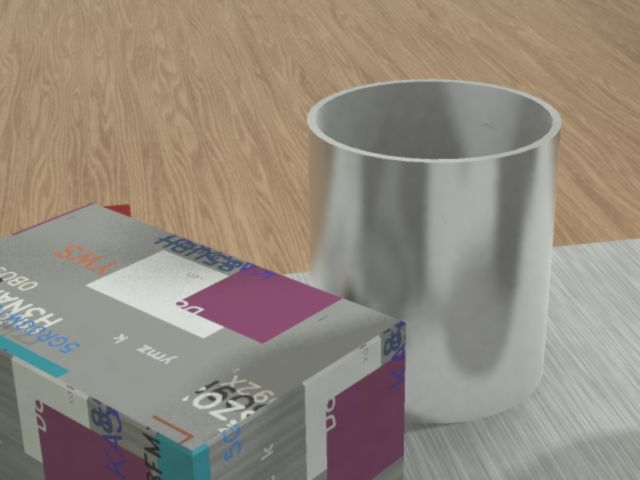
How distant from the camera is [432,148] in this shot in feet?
1.566

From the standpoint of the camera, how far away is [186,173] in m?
2.766

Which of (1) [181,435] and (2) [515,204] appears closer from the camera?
(1) [181,435]

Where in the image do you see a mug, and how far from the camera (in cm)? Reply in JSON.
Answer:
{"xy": [441, 231], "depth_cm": 39.6}

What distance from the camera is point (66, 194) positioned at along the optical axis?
2661 mm

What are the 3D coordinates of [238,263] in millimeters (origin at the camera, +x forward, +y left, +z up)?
(325, 22, -6)

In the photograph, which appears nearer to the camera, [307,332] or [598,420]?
[307,332]

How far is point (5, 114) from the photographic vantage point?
10.425 ft

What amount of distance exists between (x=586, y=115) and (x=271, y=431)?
2.940 m

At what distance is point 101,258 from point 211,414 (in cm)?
8.8

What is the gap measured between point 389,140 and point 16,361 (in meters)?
0.228

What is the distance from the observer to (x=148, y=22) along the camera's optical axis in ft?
13.261

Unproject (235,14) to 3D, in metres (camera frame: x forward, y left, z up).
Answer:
(4.122, 0.295, 0.787)

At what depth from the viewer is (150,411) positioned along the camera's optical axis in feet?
0.848

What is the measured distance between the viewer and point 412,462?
40.7 cm

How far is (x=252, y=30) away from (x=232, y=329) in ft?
12.167

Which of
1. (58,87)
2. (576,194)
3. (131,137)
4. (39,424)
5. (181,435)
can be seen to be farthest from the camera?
(58,87)

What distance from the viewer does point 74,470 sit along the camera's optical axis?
10.99 inches
